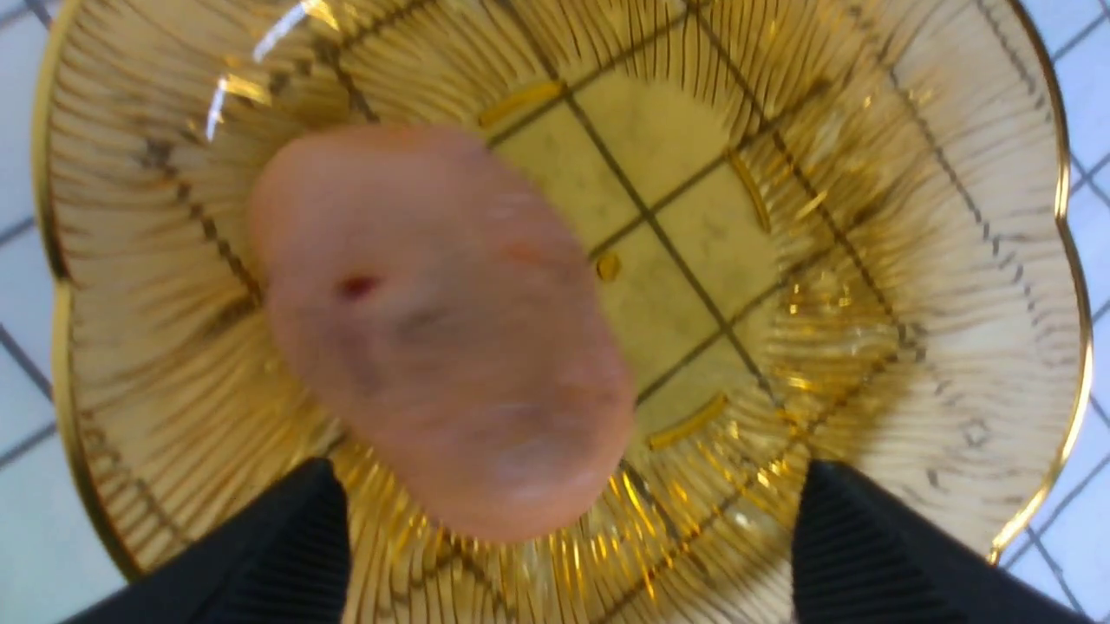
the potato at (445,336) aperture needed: 2.3 inches
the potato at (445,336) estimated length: 3.5 inches
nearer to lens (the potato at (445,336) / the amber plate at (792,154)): The potato
